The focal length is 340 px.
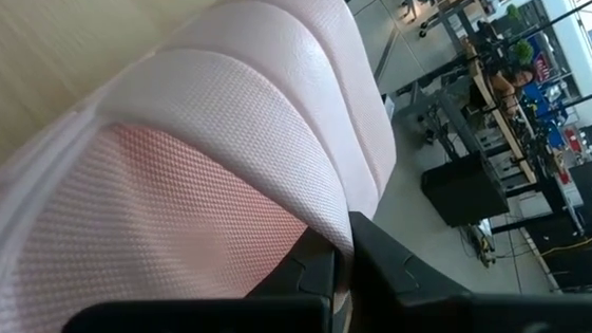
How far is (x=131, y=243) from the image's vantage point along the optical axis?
9.9 cm

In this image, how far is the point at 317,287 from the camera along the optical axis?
0.06 metres

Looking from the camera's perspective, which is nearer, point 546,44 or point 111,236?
point 111,236

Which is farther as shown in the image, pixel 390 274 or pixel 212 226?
pixel 212 226

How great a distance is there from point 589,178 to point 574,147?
367 millimetres

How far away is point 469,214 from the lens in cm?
295.4

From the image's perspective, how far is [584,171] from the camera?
3148 millimetres

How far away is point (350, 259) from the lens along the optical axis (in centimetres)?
8.7

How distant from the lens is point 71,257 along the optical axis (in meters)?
0.09

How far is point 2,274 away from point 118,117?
0.04m

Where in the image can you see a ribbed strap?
[252,116]

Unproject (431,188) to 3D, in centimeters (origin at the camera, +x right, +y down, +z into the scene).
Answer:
(118.8, 19.4, 294.3)

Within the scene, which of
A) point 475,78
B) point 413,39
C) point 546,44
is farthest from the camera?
point 413,39

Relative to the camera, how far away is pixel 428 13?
408.1 cm

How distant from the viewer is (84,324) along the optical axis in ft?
0.12

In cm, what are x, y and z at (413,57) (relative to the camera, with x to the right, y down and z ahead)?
(136.3, -126.3, 390.3)

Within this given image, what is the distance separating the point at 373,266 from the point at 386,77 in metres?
3.42

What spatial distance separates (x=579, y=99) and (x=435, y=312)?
456.0cm
